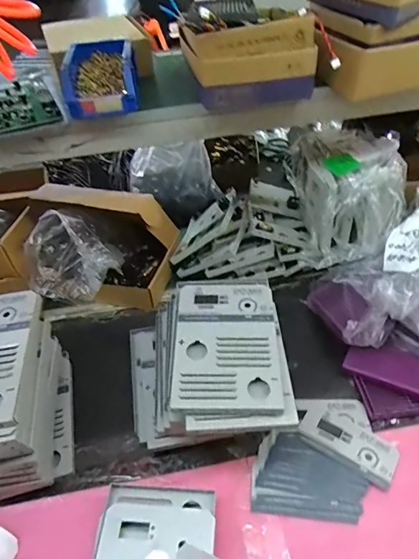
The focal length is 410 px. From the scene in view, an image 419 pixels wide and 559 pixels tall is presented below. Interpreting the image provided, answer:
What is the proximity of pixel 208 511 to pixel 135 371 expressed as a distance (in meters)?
0.281

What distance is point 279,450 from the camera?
0.642 meters

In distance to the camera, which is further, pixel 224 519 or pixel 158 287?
pixel 158 287

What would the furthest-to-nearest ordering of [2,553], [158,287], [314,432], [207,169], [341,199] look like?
[207,169]
[158,287]
[341,199]
[314,432]
[2,553]

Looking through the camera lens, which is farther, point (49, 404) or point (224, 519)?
point (49, 404)

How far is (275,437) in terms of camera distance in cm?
66.5

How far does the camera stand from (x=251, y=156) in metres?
1.192

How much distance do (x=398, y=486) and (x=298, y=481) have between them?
14.3 centimetres

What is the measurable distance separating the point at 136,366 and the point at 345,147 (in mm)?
626

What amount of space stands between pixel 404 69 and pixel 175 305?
521 mm

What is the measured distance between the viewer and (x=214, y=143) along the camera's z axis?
123.9 centimetres

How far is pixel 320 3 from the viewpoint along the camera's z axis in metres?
0.654

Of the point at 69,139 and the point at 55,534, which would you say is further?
the point at 69,139

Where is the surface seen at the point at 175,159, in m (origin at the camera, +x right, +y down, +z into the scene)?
(-0.098, -0.345, 1.184)

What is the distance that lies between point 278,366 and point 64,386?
0.396 metres

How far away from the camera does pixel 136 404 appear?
2.331 feet

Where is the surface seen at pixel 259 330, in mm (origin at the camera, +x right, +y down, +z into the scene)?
(76, 77, 627)

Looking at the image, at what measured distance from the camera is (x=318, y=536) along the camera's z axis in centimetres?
56.3

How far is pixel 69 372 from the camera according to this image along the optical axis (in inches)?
30.12

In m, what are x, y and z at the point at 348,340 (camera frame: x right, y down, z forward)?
(0.246, 0.108, 0.725)

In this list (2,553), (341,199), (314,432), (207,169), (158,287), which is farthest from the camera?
(207,169)

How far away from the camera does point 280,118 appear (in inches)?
27.94

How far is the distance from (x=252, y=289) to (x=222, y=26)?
39.4cm
